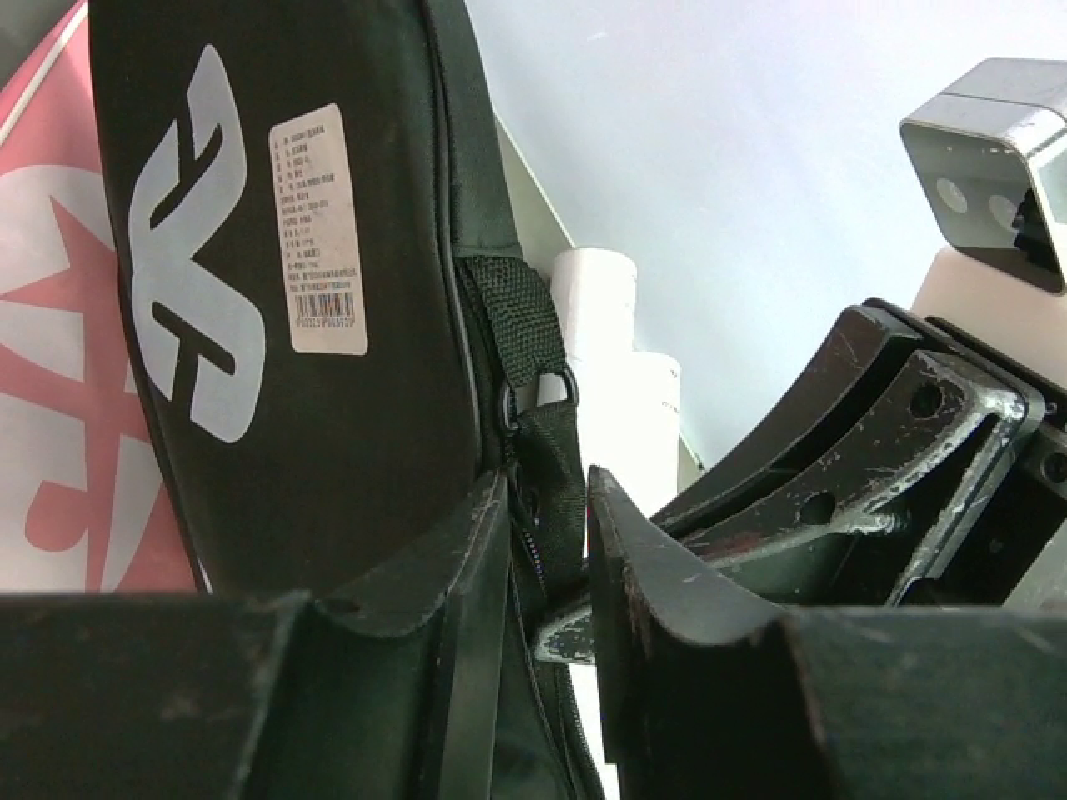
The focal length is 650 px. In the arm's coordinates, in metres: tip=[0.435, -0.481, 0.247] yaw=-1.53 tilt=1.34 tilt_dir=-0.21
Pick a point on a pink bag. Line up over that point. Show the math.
Pink bag: pixel (87, 517)
Going straight down, the gripper lands at: (546, 484)
Gap right in the picture: about -0.047 m
Gap up in the picture: about 0.011 m (measured parallel to the ground, though from here the point appears below the landing spot)
Picture right, in the arm's axes = (cos(yaw), sin(yaw)) = (cos(-1.53), sin(-1.53)) = (0.041, -0.999)
Picture up, in the arm's axes = (-sin(yaw), cos(yaw)) = (0.999, 0.041)
Move = gap right * picture right + gap up * picture up = -0.047 * (0.041, -0.999) + 0.011 * (0.999, 0.041) = (0.009, 0.047) m
New position = tip + move = (0.435, -0.481) + (0.009, 0.047) = (0.444, -0.434) m
Length of the move = sqrt(0.009^2 + 0.047^2) = 0.048 m
Lined up to begin with (within 0.02 m)? 0.048 >= 0.02, so no
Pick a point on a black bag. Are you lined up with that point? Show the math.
Black bag: pixel (339, 317)
Going straight down, the gripper lands at: (546, 484)
Gap right in the picture: about -0.033 m
Gap up in the picture: about 0.046 m
Picture right, in the arm's axes = (cos(yaw), sin(yaw)) = (cos(-1.53), sin(-1.53)) = (0.041, -0.999)
Picture up, in the arm's axes = (-sin(yaw), cos(yaw)) = (0.999, 0.041)
Move = gap right * picture right + gap up * picture up = -0.033 * (0.041, -0.999) + 0.046 * (0.999, 0.041) = (0.045, 0.035) m
New position = tip + move = (0.435, -0.481) + (0.045, 0.035) = (0.480, -0.446) m
Length of the move = sqrt(0.045^2 + 0.035^2) = 0.057 m
Lined up (within 0.02 m)? 0.057 >= 0.02, so no
